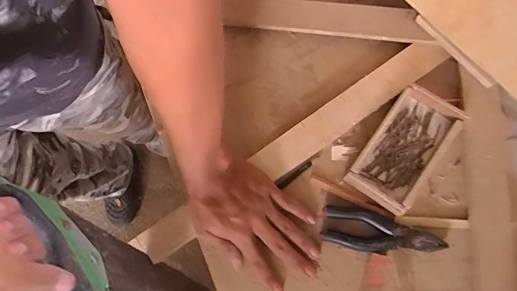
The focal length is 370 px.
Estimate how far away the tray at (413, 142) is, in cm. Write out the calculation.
Opposite edges: (440, 98), (372, 200)
True span parallel to the image plane ≈ 15.0 cm
Span in the image = √((440 − 372)² + (200 − 98)²) = 123 px
Depth = focal length × true span / span in the image = 370 × 15.0 / 123 = 45.1 cm
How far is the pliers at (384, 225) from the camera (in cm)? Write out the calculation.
Opposite edges: (323, 207), (447, 247)
True span parallel to the image plane ≈ 15.7 cm
Span in the image = √((447 − 323)² + (247 − 207)²) = 130 px
Depth = focal length × true span / span in the image = 370 × 15.7 / 130 = 44.7 cm
